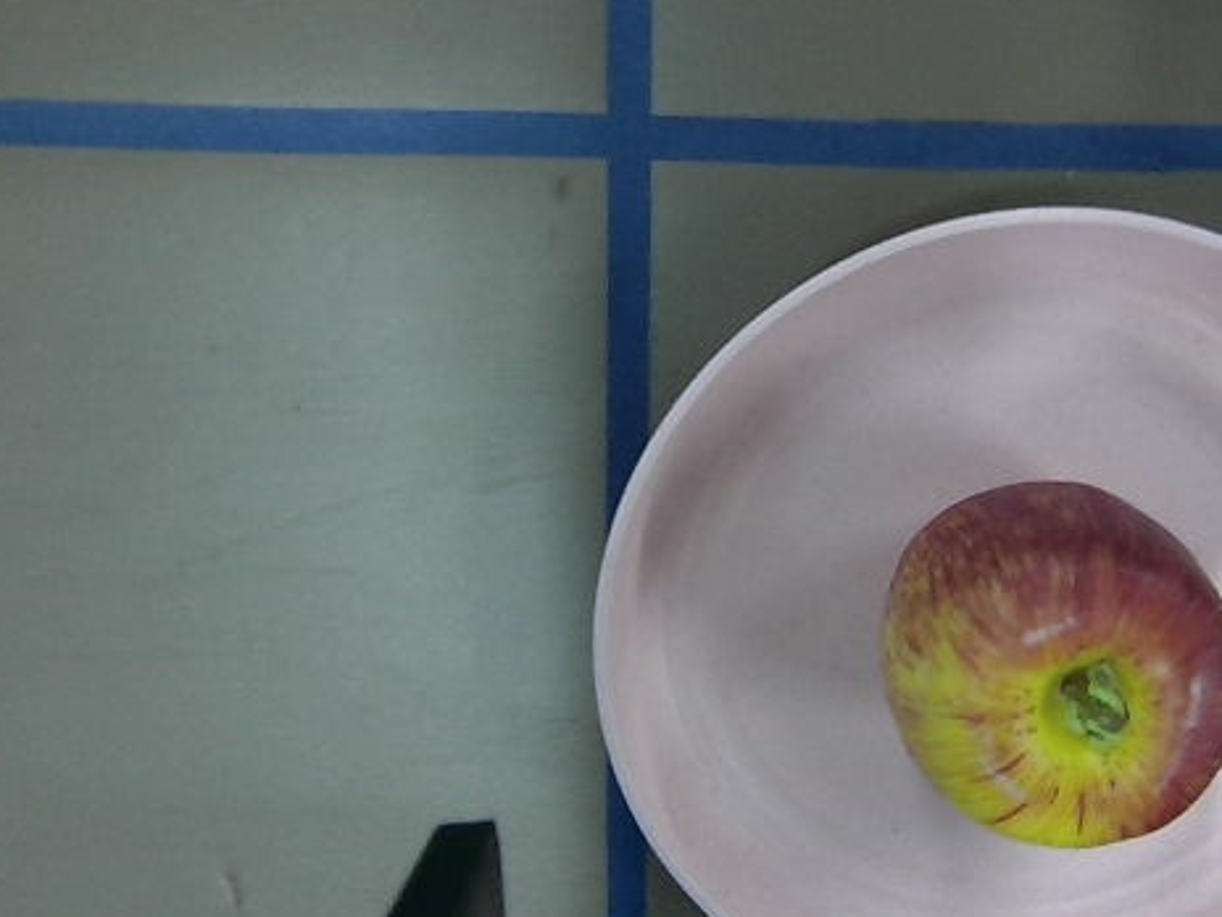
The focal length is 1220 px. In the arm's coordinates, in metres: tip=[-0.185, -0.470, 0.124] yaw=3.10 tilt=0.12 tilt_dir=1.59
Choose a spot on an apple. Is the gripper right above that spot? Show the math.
Apple: at (1060, 641)
Going straight down, the gripper lands at: (819, 521)
Offset right in the image ~ 0.041 m
Offset up in the image ~ -0.001 m
Image right, in the arm's axes = (cos(yaw), sin(yaw)) = (cos(3.10), sin(3.10)) = (-0.999, 0.042)
Image up, in the arm's axes = (-sin(yaw), cos(yaw)) = (-0.042, -0.999)
Move = offset right * image right + offset up * image up = 0.041 * (-0.999, 0.042) + (-0.001) * (-0.042, -0.999) = (-0.041, 0.003) m
Target = tip + move = (-0.185, -0.470) + (-0.041, 0.003) = (-0.226, -0.467) m
Length of the move = sqrt((-0.041)**2 + 0.003**2) = 0.041 m
Lined up (within 0.02 m)? 0.041 >= 0.02, so no
